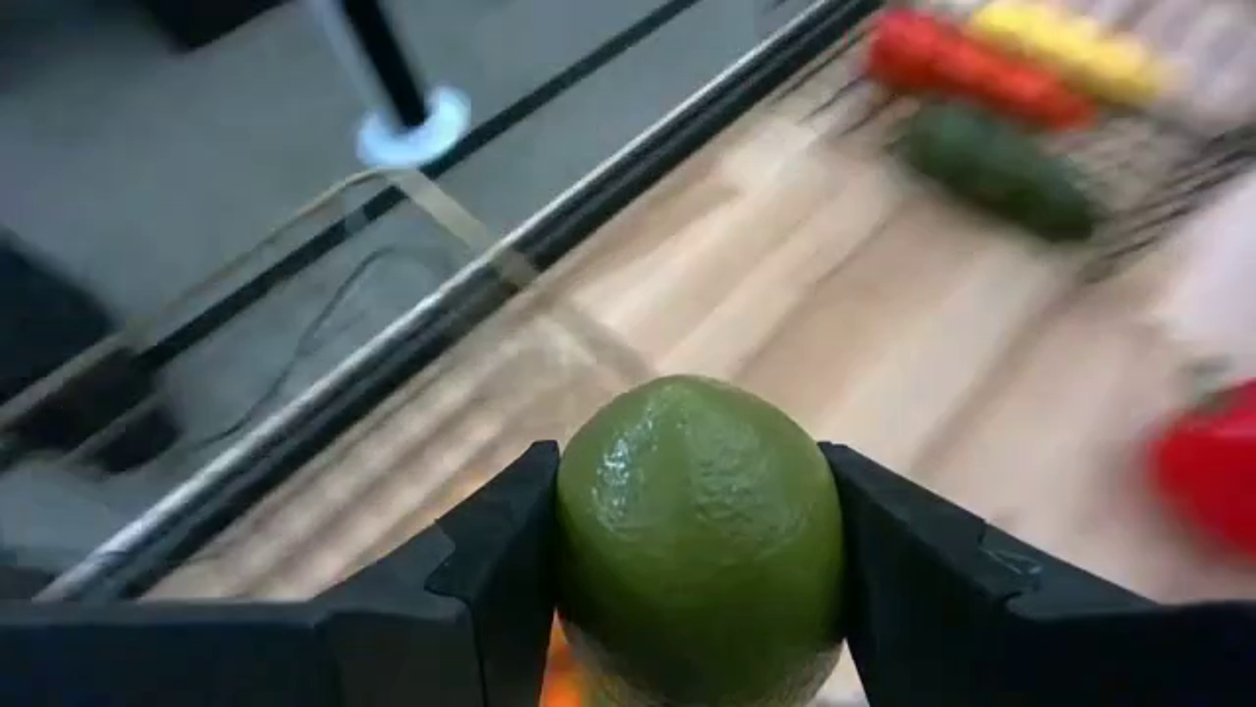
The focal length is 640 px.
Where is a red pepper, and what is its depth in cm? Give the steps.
Location: (927, 59)
Edges: (871, 41), (1084, 96)
Span in the image = √((1084 − 871)² + (96 − 41)²) = 220 px
True span ≈ 13.8 cm
Depth = focal length × true span ÷ span in the image = 640 × 13.8 ÷ 220 = 40.1 cm
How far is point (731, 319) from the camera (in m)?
0.366
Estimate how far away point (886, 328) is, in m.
0.353
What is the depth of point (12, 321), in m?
1.104
